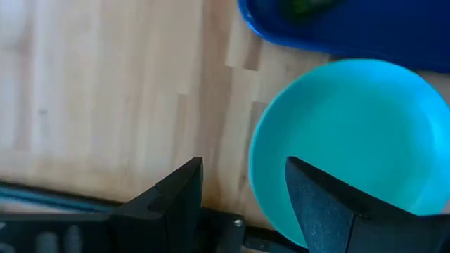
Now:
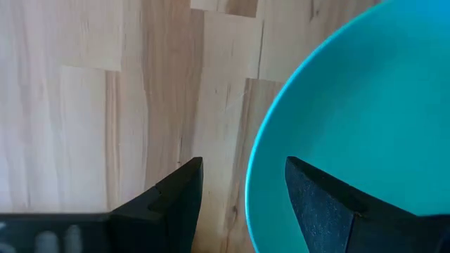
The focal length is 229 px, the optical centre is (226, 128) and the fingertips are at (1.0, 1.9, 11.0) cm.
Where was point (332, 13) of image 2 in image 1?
[298, 70]
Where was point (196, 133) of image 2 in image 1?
[224, 130]
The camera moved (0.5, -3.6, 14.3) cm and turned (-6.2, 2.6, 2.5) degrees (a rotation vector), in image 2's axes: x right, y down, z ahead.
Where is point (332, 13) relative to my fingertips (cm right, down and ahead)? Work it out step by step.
In image 1: (298, 70)
Lens distortion: small
With the camera's turn undone = (298, 70) rotated by (6.2, -2.6, -2.5) degrees = (286, 41)
Disparity in x = 286 − 332 = -46 px
Pixels from centre = 286 − 226 = 60 px
Depth = (focal length × move right − pixels from centre × move ahead) ÷ disparity = (229 × 0.5 − 60 × 14.3) ÷ (-46) = (114.5 − 858) ÷ (-46) = -743.5 ÷ (-46) = 16.2 cm
Right of the camera ≈ 7.6 cm
Down from the camera ≈ -8.3 cm
Offset = (right, down, depth) − fingertips = (7.6, -8.3, 16.2) − (1.0, 1.9, 11.0) = (6.6, -10.2, 5.2) cm
Between the fingers? no
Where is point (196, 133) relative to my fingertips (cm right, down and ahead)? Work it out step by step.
In image 1: (224, 130)
Lens distortion: small
With the camera's turn undone = (224, 130) rotated by (6.2, -2.6, -2.5) degrees = (213, 105)
Disparity in y = 105 − 133 = -28 px
Pixels from centre = 105 − 128 = -23 px
Depth = (focal length × move down − pixels from centre × move ahead) ÷ disparity = (229 × (-3.6) − (-23) × 14.3) ÷ (-28) = (-824.4 − (-328.9)) ÷ (-28) = -495.5 ÷ (-28) = 17.7 cm
Right of the camera = (x − centre x) × depth ÷ focal length = (196 − 226) × 17.7 ÷ 229 = -2.3 cm
Down from the camera = (y − centre y) × depth ÷ focal length = (133 − 128) × 17.7 ÷ 229 = 0.4 cm
Offset = (right, down, depth) − fingertips = (-2.3, 0.4, 17.7) − (1.0, 1.9, 11.0) = (-3.3, -1.5, 6.7) cm
Between the fingers? no
